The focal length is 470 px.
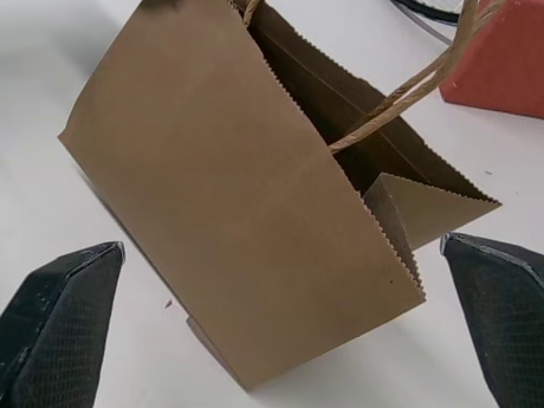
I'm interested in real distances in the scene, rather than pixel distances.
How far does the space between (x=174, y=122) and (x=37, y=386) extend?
0.185 metres

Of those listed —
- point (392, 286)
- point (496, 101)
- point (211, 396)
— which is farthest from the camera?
point (496, 101)

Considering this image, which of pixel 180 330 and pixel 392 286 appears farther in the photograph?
pixel 180 330

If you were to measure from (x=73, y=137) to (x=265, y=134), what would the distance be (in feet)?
0.501

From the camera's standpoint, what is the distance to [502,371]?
0.278 feet

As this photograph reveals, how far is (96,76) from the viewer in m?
0.265

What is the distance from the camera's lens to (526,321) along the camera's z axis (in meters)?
0.077

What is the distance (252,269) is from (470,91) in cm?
34.6

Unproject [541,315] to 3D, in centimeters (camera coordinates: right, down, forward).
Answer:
(4.1, 1.7, 7.3)

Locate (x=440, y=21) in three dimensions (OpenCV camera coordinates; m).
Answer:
(0.182, -0.198, 0.518)

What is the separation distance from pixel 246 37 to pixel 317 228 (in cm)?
8.8

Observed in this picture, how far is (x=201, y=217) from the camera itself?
9.39 inches

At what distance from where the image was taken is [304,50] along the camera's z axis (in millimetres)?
206

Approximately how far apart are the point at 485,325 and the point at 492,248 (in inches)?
0.58

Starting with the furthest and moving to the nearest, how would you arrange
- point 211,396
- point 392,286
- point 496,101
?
point 496,101 → point 211,396 → point 392,286

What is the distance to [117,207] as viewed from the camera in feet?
0.942

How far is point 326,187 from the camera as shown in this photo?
0.185 m

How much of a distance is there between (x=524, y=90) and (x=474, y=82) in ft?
0.168

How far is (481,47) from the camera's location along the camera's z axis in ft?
1.426

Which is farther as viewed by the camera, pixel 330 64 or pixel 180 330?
pixel 180 330

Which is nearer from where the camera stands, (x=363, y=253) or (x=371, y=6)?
(x=363, y=253)

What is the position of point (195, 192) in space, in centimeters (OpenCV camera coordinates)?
(-3.9, -0.6, 23.6)

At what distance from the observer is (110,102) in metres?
0.261
